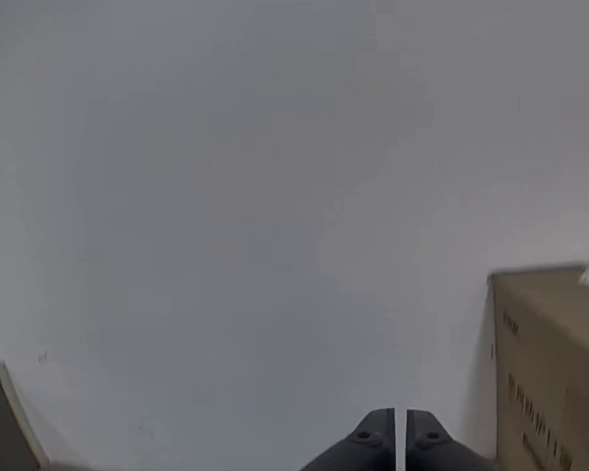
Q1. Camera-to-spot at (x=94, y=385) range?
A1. About 92.5 cm.

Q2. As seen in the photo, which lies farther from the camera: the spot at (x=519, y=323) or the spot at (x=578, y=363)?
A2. The spot at (x=519, y=323).

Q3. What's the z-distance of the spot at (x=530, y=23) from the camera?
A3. About 59.9 cm.

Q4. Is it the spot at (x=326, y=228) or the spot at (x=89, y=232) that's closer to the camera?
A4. The spot at (x=326, y=228).

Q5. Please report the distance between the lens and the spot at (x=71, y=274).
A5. About 89.3 cm.

